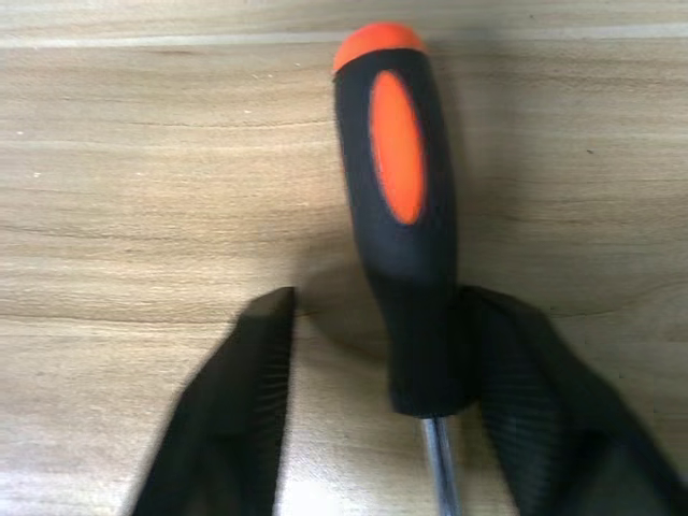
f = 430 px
**From where this photo was taken, how far away is the point at (84,147) (centimeters)? Just the number.**
11.5

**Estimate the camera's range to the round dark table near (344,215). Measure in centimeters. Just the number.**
No round dark table in view

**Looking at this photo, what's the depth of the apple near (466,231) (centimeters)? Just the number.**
No apple in this image

**Estimate the camera's range to the slim screwdriver near (399,216). Measure in centimeters. Just the number.**
8.6

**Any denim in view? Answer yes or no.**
No

